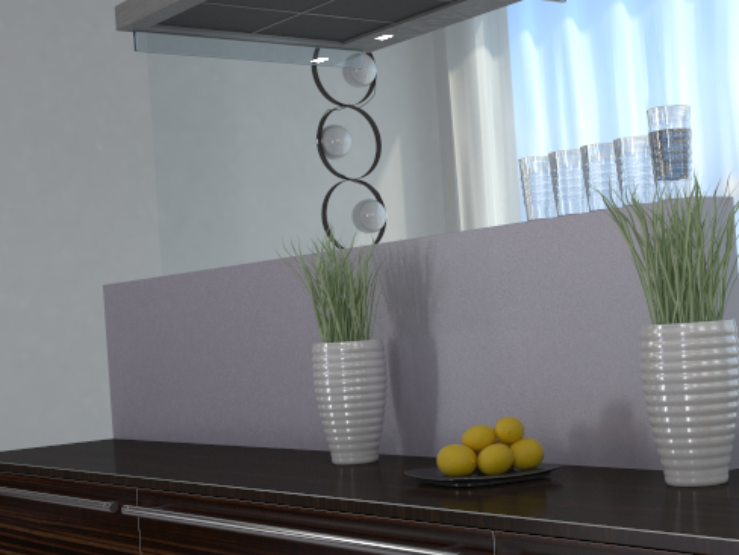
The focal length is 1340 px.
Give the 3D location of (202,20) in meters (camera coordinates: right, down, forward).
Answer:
(-0.48, -0.74, 3.92)

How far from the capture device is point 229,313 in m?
3.35

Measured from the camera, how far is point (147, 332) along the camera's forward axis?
3.71m

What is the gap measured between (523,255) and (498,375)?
0.78ft

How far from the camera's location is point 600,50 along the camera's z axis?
20.7 feet

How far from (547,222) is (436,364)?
0.43 meters

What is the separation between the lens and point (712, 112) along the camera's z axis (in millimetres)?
5784

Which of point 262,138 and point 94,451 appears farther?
point 262,138

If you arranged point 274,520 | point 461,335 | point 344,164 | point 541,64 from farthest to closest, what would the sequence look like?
point 344,164 → point 541,64 → point 461,335 → point 274,520

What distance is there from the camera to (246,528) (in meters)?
2.30

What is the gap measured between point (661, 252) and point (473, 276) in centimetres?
65

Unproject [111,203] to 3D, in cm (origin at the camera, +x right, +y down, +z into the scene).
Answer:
(-100, -28, 527)

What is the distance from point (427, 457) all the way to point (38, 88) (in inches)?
117

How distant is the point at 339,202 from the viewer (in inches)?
275

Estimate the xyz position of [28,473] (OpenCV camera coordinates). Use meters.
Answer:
(-0.82, 0.47, 3.23)

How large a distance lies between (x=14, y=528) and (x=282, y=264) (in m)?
0.93

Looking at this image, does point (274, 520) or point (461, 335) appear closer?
point (274, 520)

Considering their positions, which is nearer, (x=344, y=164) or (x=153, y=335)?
(x=153, y=335)

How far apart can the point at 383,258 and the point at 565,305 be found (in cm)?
55

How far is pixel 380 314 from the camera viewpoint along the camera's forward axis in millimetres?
2843

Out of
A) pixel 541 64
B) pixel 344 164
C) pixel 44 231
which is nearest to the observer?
pixel 44 231

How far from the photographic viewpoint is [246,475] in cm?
261

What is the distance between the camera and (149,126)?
5397 millimetres
